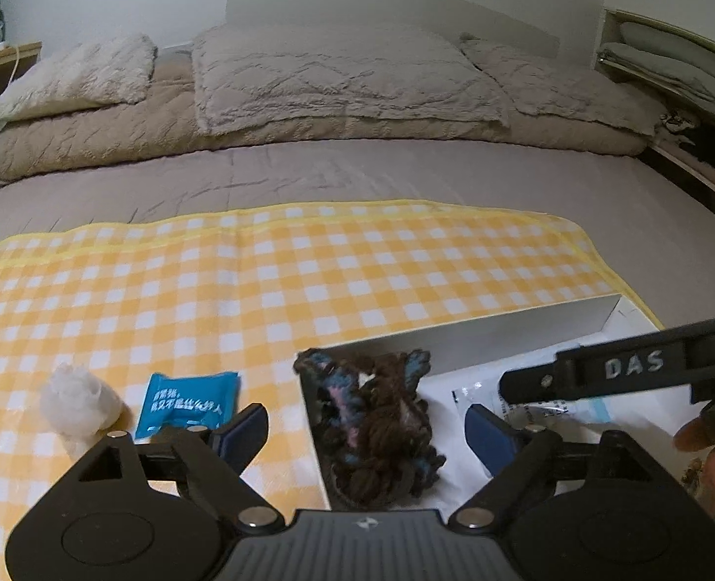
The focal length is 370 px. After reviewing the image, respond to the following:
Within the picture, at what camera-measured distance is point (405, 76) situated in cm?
71.7

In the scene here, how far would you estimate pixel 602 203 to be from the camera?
0.621 m

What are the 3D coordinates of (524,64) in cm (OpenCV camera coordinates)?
(48.4, -68.5, 85.9)

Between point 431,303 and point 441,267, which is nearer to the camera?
point 431,303

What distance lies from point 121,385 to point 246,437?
0.183m

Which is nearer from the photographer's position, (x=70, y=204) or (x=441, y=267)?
(x=441, y=267)

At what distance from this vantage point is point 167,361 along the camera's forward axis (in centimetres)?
25.5

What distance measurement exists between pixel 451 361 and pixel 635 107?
4.399 feet

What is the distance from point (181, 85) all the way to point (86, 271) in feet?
1.681

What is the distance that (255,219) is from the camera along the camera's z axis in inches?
16.24

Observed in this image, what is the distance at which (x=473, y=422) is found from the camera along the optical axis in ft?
0.415

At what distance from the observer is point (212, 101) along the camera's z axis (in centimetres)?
58.4

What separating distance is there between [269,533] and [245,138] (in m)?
0.689

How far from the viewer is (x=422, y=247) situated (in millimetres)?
398

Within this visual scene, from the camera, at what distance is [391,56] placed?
2.400 feet

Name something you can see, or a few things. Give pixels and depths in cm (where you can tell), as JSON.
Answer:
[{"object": "white box", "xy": [535, 321], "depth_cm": 27.0}, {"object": "bedside shelf", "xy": [687, 93]}, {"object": "folded beige quilt", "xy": [120, 132], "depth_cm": 53.1}, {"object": "blue packet", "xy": [185, 400], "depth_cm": 21.2}, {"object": "yellow checked cloth", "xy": [269, 279], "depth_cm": 33.6}, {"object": "white fluffy wad", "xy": [79, 407], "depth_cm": 17.2}]

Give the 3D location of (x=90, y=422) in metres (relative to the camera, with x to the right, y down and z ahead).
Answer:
(-0.168, 0.078, 0.174)

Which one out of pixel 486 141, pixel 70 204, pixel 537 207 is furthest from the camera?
pixel 486 141
